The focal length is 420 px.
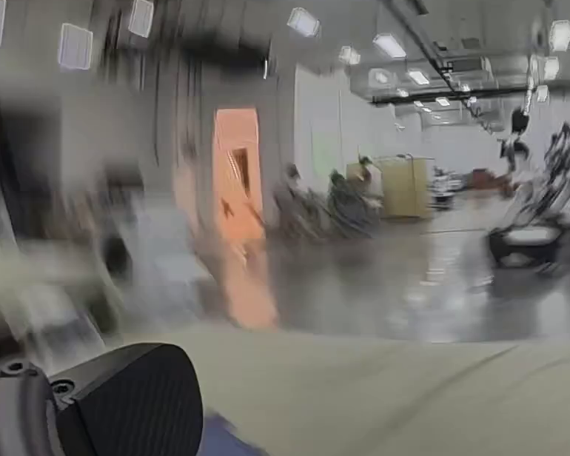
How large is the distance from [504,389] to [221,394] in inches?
36.24

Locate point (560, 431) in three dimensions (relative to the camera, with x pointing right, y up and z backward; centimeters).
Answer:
(44.0, -39.0, -58.9)

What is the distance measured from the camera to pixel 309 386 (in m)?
1.291

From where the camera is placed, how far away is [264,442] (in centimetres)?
96.1

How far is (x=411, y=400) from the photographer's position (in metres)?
0.972

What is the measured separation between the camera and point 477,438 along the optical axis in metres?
0.692

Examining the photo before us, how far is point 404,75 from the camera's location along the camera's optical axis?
608.9 centimetres

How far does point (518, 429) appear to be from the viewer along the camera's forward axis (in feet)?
2.165

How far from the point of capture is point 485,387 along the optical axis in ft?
2.914

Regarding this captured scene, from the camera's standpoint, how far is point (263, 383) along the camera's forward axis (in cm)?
141.9

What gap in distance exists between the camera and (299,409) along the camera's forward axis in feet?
3.690

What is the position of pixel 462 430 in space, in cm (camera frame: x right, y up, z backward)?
(31.6, -42.1, -74.4)

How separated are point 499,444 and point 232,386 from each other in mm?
1006

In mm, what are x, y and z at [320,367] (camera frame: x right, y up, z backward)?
(99, -488, -1451)
